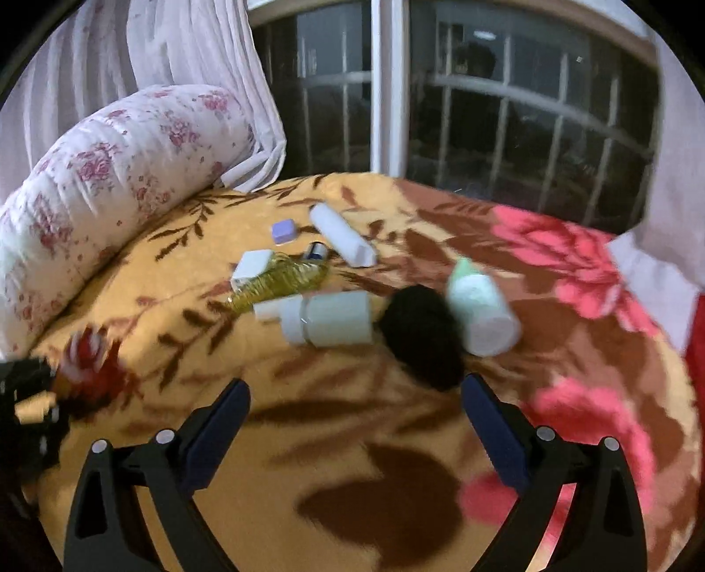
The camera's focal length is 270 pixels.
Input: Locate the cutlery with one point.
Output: I'd need a view that shows the cutlery, and this one doesn't.
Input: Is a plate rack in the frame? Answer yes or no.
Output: No
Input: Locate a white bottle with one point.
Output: column 331, row 318
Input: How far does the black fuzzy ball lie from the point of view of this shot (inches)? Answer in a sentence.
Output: I'd estimate 7.1 in.
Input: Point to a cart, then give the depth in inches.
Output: I can't find the cart in this picture.
